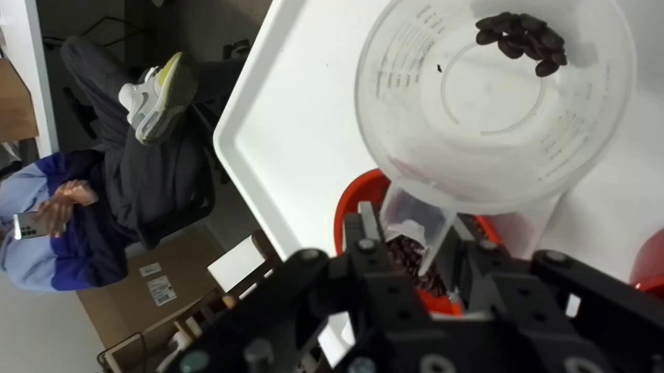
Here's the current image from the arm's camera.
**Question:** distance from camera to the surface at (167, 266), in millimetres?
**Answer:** 2449 mm.

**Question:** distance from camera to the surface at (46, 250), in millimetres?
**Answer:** 1586 mm.

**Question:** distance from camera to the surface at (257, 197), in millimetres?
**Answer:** 534 mm.

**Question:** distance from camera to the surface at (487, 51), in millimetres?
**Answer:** 282 mm.

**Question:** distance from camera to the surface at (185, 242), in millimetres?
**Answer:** 2565 mm.

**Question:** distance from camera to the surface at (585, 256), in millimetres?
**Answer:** 289 mm.

